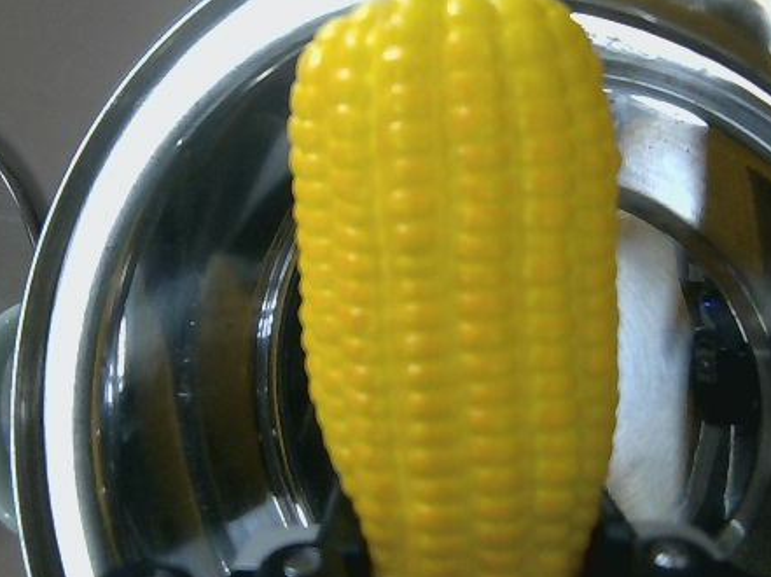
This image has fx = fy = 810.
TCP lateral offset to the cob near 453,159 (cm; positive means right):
-0.4
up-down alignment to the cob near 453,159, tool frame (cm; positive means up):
+6.8
